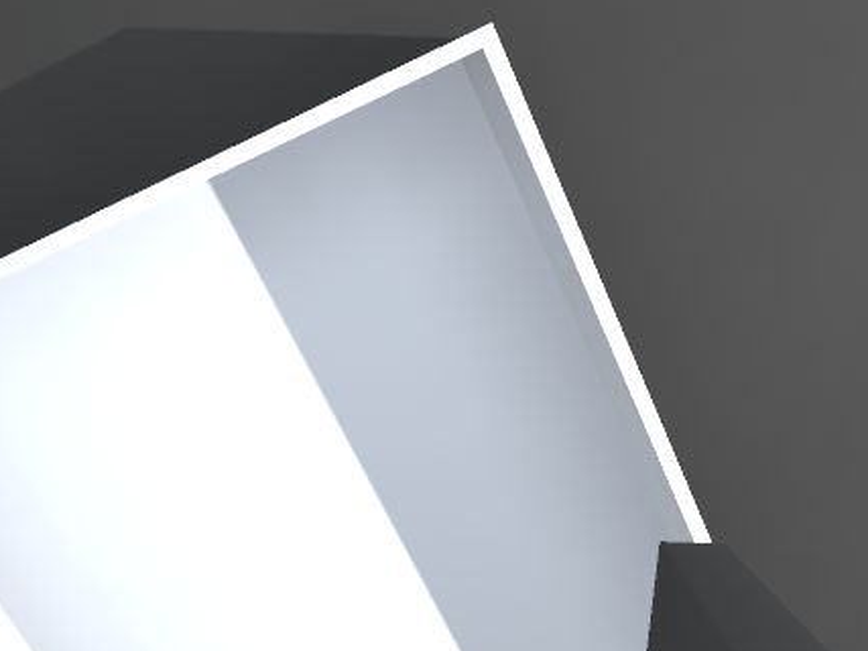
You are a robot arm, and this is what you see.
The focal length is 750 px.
(1) Check whether the surface at [808, 110] sits less than 30 centimeters away from the jaw tips. Yes or no?
Solution: Yes
(2) Say how the jaws should travel, in their own frame, to arrive at the surface at [614, 647]. I need it in cm.
Solution: 7.8 centimeters to the right; 9.5 centimeters down; 11.1 centimeters forward
(3) The bin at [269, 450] sideways from the fingers: how far? I need it in cm.
Solution: 2.2 centimeters to the left
